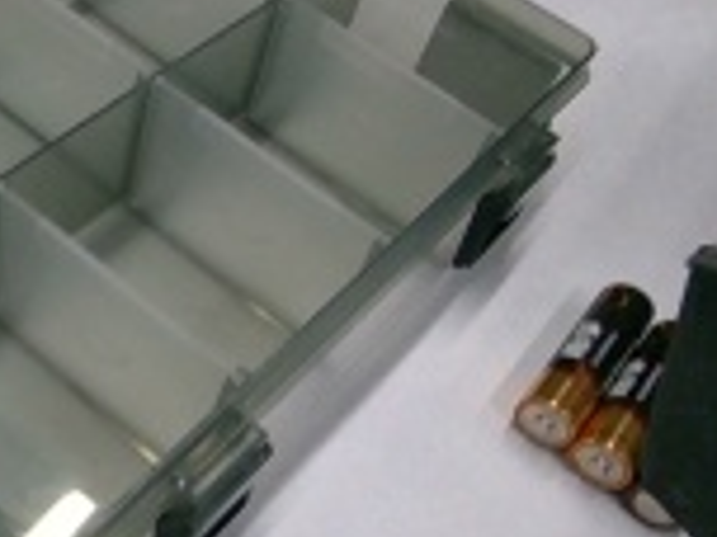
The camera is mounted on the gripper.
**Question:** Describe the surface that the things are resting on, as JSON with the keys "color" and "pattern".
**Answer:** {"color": "white", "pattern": "plain"}

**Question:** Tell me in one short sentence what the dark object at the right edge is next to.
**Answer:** It is next to the batteries, partly covering them.

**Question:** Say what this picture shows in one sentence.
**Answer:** A clear plastic organizer box with empty compartments sits on a white surface near some black and copper-colored batteries, with a dark gripper part at the right edge.

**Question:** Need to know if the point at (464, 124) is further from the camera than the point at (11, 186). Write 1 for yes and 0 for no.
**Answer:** 1

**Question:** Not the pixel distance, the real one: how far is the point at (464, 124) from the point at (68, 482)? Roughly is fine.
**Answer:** 0.12 meters

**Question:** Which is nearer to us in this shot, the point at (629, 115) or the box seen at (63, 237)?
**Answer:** The box seen at (63, 237)

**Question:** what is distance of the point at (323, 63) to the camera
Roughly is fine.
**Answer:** 0.26 meters

